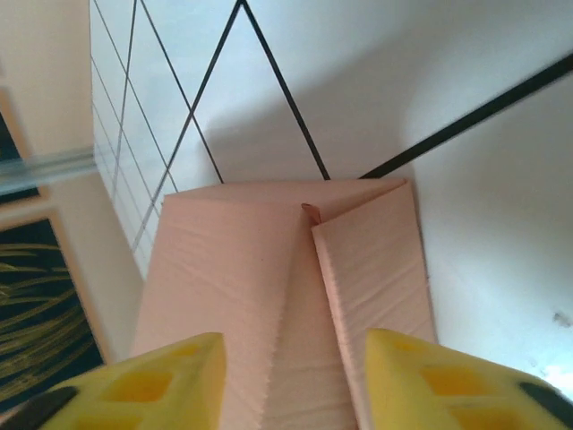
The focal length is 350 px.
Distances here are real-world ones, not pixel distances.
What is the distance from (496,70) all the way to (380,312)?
7.5cm

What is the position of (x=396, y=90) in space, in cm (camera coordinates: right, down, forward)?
(3.5, -4.1, 11.2)

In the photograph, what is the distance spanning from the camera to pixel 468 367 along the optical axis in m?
0.069

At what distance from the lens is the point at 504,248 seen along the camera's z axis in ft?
0.329

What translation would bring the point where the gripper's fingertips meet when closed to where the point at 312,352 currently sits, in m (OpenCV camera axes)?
(0.006, 0.005, 0.011)

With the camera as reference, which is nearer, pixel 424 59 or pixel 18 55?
pixel 424 59

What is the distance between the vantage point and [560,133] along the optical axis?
81mm

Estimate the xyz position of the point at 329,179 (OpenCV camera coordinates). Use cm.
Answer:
(1.8, -1.7, 15.2)

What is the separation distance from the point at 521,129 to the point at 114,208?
27.82 inches

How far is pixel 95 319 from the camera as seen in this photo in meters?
0.676

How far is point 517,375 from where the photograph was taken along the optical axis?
0.213 ft

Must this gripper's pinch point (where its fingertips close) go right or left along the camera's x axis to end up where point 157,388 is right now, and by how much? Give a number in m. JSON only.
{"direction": "left", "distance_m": 0.028}

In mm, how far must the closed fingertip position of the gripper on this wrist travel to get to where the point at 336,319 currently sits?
19

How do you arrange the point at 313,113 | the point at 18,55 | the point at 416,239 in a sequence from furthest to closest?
the point at 18,55 > the point at 313,113 > the point at 416,239

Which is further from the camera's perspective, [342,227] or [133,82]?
[133,82]

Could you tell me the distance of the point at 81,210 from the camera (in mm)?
717

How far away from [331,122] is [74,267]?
27.85 inches

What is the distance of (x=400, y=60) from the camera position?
0.107m

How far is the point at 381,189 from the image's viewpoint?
113 millimetres

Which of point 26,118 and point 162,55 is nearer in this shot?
point 162,55

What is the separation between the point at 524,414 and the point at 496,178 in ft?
0.203

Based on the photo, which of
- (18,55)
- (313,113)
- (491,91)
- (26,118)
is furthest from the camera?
(26,118)

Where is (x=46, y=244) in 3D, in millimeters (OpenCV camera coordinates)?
(-463, 49, 675)

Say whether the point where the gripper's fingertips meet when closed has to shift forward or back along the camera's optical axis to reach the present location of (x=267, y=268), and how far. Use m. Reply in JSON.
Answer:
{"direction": "forward", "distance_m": 0.018}

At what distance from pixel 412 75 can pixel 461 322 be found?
8.3 cm

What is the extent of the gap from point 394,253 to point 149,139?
30.0cm

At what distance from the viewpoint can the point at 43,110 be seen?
54.9 centimetres
